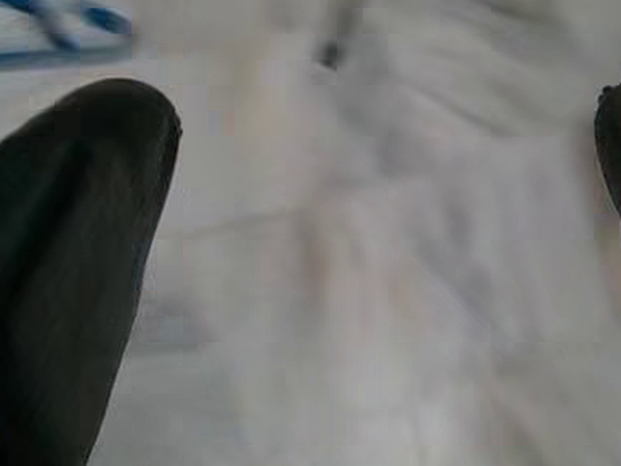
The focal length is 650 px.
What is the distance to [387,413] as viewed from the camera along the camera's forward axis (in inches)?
30.77

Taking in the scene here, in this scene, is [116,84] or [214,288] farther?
[214,288]

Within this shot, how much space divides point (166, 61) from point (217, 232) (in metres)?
0.258

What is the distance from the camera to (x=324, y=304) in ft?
2.675

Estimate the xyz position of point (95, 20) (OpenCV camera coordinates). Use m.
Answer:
(-0.298, -0.298, 0.935)

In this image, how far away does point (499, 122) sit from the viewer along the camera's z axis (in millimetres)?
901

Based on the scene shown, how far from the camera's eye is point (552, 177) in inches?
34.38

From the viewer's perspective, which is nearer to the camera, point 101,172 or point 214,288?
point 101,172

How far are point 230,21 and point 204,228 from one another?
315 mm

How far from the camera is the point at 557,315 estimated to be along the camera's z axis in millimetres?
811

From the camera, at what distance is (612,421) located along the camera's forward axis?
77.2cm

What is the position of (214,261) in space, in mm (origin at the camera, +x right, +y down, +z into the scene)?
(-118, 34, 832)

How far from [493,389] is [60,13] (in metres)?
0.770

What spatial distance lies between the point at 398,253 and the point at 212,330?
0.249m

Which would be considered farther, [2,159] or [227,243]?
[227,243]

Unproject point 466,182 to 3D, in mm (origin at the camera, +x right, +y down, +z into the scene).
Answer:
(211, -69, 866)

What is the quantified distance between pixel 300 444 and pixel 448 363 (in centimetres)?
20.0

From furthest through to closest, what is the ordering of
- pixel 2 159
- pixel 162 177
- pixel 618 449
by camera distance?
1. pixel 618 449
2. pixel 162 177
3. pixel 2 159

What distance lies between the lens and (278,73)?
0.916m

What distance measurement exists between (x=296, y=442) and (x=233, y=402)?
0.286 ft

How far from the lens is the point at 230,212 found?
2.782 feet

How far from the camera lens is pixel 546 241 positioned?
84.1 centimetres

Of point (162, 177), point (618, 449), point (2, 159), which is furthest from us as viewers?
point (618, 449)
